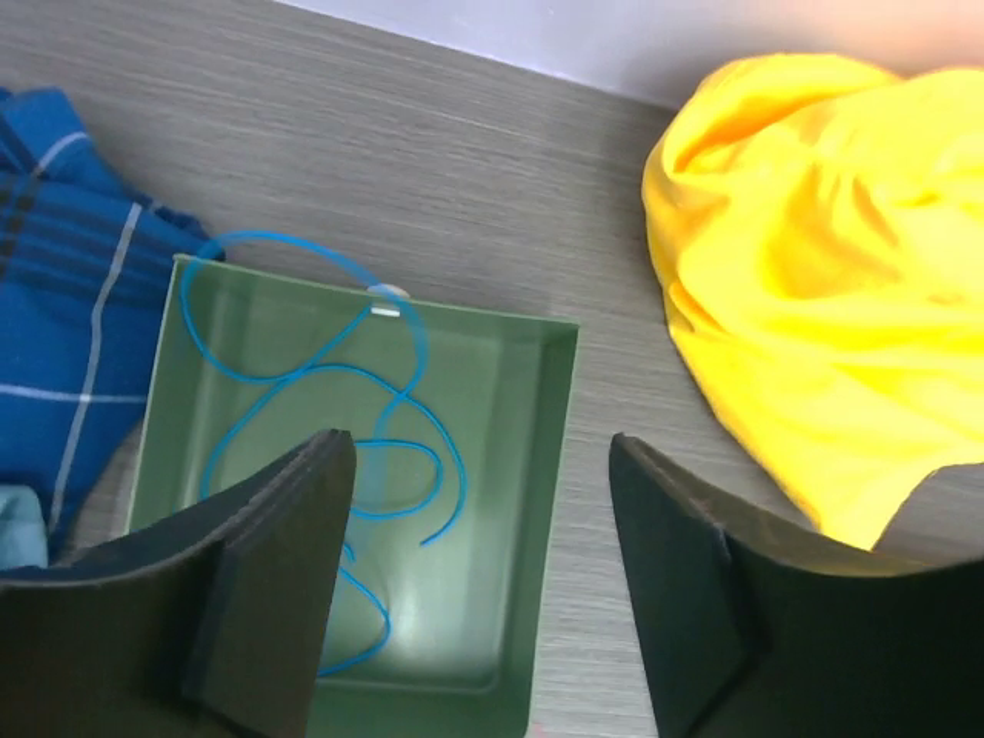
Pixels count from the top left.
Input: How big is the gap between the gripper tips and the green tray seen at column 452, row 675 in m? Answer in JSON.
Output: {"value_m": 0.222}
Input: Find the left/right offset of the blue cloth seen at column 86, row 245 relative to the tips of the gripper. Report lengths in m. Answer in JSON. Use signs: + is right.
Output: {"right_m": -0.171}
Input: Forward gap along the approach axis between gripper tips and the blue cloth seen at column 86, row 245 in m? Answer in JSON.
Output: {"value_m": 0.127}
